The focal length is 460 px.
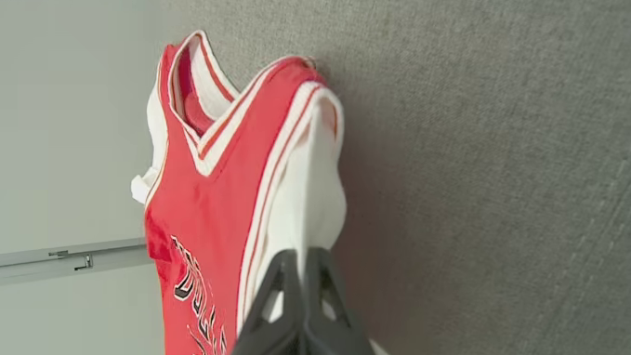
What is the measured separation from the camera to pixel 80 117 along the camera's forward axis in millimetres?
736

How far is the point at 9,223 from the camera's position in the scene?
0.745 metres

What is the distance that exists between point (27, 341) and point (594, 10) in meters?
1.018

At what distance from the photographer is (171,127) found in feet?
0.928

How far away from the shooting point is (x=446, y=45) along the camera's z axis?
5.79 inches

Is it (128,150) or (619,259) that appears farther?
(128,150)

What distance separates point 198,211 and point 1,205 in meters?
0.660

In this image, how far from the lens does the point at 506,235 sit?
14.9cm

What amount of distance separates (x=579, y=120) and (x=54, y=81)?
751 mm

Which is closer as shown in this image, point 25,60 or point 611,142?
point 611,142

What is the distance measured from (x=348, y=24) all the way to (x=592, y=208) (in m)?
0.102

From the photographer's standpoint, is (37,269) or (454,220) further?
(37,269)

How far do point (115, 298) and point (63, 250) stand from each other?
15.9 cm

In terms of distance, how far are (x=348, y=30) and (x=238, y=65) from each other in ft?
0.307

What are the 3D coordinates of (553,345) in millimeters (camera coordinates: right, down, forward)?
(79, 56, 151)

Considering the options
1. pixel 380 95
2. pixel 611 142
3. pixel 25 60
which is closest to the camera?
pixel 611 142

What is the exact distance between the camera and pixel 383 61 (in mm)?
166

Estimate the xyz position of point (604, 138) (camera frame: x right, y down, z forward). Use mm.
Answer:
(76, -10, 126)

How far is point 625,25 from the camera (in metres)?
0.117

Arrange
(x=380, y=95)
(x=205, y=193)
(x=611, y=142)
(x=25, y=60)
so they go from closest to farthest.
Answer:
1. (x=611, y=142)
2. (x=380, y=95)
3. (x=205, y=193)
4. (x=25, y=60)

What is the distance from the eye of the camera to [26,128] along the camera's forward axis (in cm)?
70.0

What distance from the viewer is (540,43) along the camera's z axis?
129mm

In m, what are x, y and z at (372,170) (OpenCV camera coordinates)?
(0.021, -0.002, 0.178)
